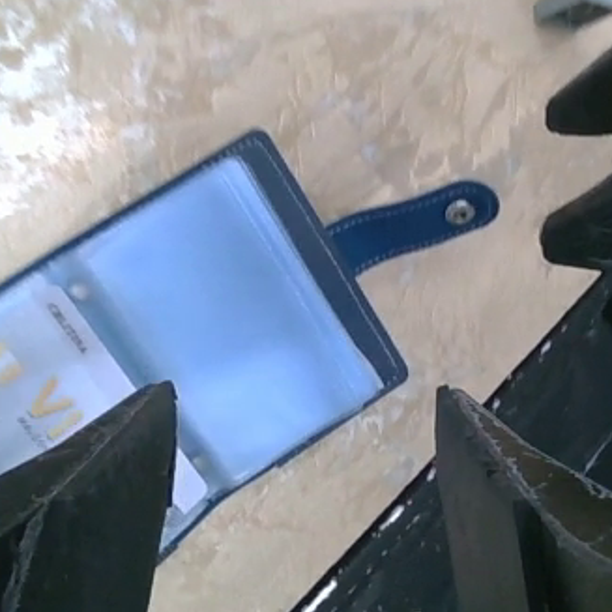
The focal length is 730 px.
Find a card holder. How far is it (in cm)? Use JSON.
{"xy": [216, 289], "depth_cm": 24.5}
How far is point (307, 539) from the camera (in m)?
0.27
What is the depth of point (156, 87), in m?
0.25
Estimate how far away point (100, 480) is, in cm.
9.9
